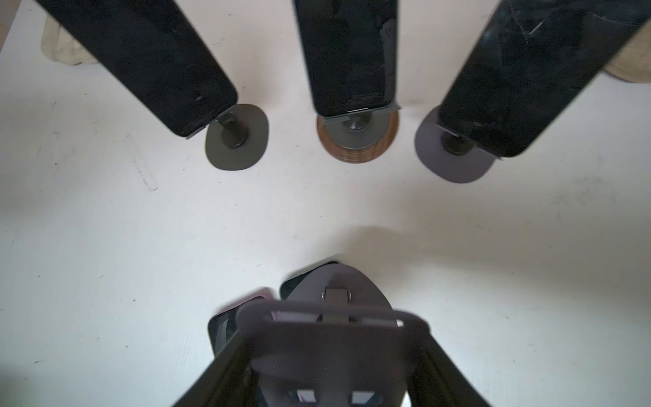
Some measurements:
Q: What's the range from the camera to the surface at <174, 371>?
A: 238 millimeters
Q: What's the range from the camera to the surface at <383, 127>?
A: 254 millimeters
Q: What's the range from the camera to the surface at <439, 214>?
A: 237 millimeters
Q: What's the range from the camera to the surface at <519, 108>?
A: 165 millimeters
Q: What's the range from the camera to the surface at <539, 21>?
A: 139 millimeters
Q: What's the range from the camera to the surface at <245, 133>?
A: 280 millimeters
